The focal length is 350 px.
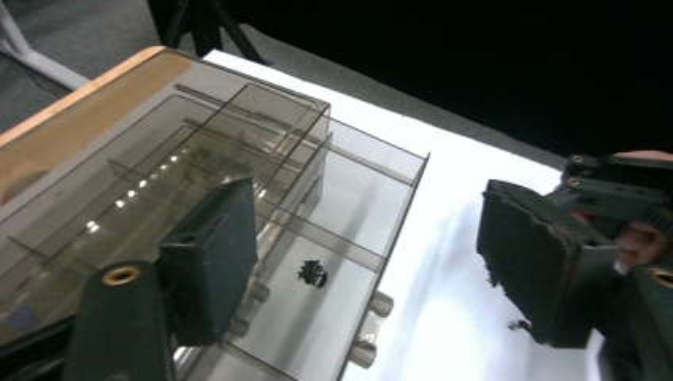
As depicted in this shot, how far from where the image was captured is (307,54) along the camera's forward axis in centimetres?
166.1

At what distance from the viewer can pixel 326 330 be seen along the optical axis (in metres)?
0.239

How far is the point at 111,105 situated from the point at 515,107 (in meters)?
1.396

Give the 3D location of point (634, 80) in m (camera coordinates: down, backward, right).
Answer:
(-0.347, -1.070, 0.931)

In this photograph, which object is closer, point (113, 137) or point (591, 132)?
point (113, 137)

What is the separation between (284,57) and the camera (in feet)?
5.355

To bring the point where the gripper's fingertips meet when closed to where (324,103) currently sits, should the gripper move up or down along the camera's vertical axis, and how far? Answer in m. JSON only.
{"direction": "up", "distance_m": 0.064}

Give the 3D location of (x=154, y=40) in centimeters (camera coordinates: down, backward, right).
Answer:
(-64.5, -146.5, -77.9)

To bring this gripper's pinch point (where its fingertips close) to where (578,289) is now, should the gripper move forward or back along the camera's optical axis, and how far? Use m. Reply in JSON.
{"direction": "back", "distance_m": 0.043}

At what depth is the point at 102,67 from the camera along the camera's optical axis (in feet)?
4.316

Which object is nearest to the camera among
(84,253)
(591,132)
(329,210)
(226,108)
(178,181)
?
(84,253)

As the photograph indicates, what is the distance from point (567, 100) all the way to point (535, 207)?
1.392m

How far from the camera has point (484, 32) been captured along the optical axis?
1.200 m

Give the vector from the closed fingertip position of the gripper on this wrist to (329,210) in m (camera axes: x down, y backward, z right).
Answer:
(0.010, -0.189, -0.016)

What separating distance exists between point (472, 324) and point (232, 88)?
9.63 inches

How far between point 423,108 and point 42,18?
1.719m

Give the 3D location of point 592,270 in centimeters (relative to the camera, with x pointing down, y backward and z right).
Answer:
(1.6, -6.9, 5.2)

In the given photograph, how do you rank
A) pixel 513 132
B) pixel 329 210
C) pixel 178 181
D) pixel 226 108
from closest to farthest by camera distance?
pixel 178 181, pixel 226 108, pixel 329 210, pixel 513 132

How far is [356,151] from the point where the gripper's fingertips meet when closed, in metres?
0.127

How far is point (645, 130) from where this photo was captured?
44.81 inches

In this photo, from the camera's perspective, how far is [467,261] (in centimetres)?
28.6

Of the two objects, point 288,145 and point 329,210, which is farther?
point 329,210

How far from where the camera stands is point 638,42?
1.010 m

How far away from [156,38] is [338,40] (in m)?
0.787

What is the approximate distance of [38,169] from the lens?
0.196 metres
